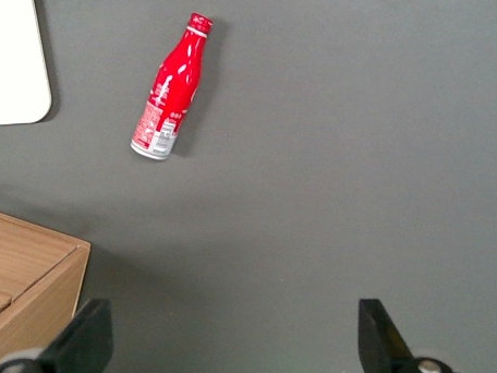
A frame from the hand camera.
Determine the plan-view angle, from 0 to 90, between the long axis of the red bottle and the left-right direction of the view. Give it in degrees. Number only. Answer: 65
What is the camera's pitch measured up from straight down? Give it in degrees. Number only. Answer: 17
